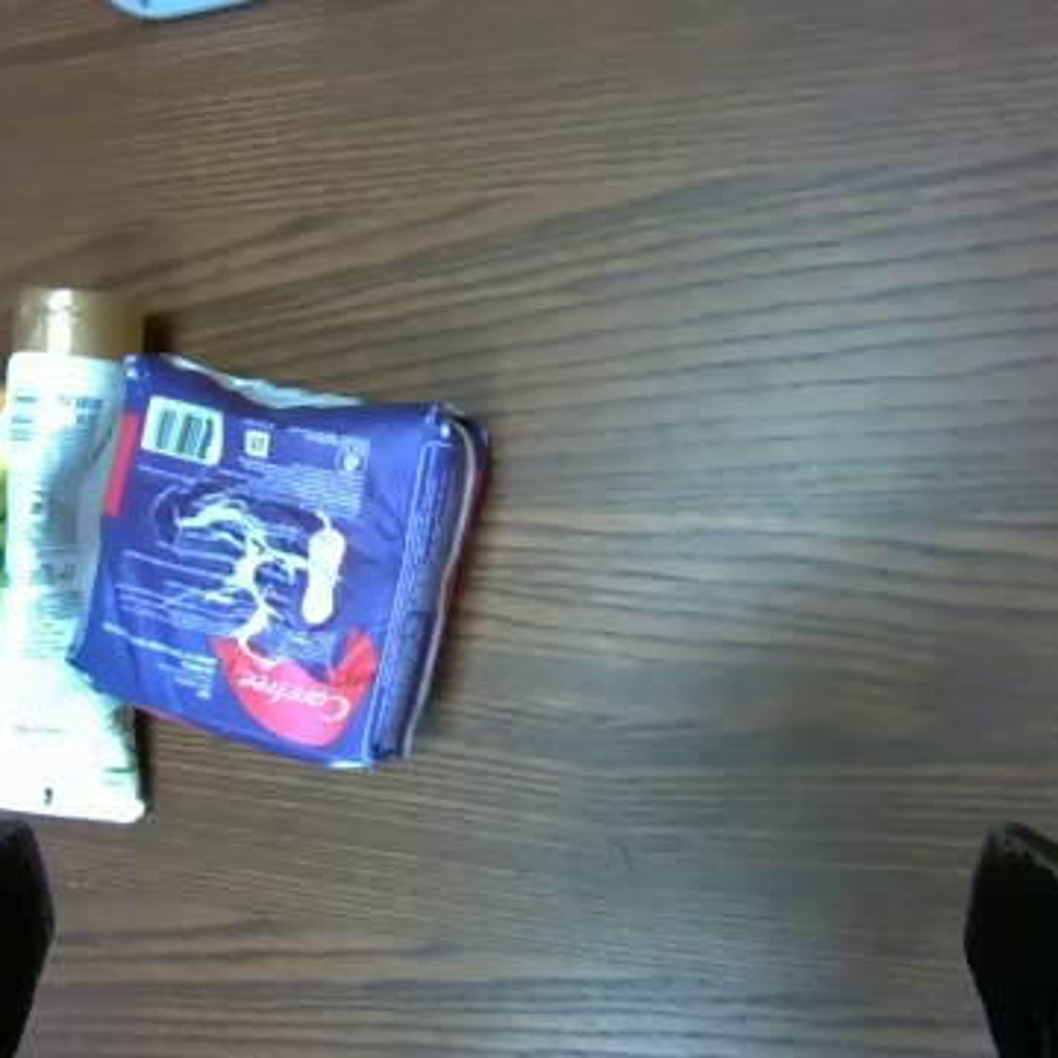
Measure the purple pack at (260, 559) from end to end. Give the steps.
Physical span ≈ 12.8 cm
Endpoints: (101, 527), (446, 598)
Apparent span = √((446 − 101)² + (598 − 527)²) = 352 px
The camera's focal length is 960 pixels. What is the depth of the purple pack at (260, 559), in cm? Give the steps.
Depth = focal length × physical span / apparent span = 960 × 12.8 / 352 = 34.9 cm
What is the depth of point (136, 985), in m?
0.399
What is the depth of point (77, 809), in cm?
38.4
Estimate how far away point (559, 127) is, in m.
0.358
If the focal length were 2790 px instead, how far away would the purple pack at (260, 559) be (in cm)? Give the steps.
Depth = focal length × physical span / apparent span = 2790 × 12.8 / 352 = 101.5 cm
